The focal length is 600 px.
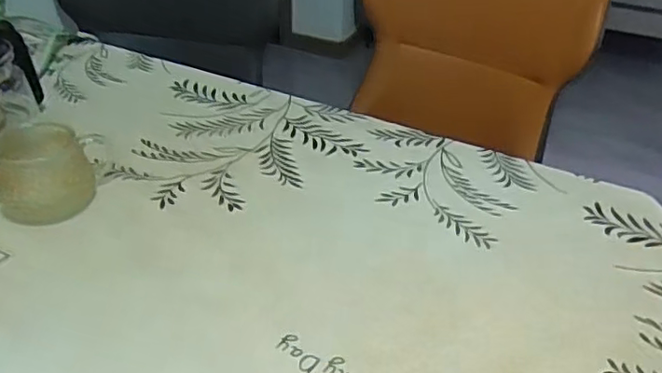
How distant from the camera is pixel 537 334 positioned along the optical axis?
0.516 metres

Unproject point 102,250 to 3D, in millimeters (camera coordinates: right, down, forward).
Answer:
(-228, 64, 608)

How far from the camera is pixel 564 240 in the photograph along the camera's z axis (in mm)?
619

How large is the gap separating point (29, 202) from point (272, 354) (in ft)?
1.043

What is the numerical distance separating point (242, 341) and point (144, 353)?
82mm

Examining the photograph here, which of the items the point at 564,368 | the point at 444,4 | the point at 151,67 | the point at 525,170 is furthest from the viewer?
the point at 444,4

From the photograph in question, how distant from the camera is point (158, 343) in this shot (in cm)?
51.7

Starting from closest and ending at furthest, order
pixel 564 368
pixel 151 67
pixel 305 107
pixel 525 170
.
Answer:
pixel 564 368, pixel 525 170, pixel 305 107, pixel 151 67

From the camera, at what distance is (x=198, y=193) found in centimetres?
68.9

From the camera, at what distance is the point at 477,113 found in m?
1.354

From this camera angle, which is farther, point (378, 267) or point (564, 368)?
point (378, 267)

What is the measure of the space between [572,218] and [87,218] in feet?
1.714

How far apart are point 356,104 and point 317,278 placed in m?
0.939

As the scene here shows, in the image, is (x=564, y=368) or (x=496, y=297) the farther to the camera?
(x=496, y=297)

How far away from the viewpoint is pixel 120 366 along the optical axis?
49.8 cm

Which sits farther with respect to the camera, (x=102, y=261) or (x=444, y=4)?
(x=444, y=4)

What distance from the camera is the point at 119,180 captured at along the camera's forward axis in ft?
2.323

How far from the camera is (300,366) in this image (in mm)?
496

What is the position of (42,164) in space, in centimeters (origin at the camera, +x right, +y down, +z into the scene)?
(-29.4, -2.2, 62.1)

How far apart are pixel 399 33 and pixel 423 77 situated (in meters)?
0.164

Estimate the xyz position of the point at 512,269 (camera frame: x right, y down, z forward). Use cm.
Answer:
(17.9, 8.2, 58.4)

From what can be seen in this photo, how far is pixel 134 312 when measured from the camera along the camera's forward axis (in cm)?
54.5

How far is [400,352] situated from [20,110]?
57.7 centimetres
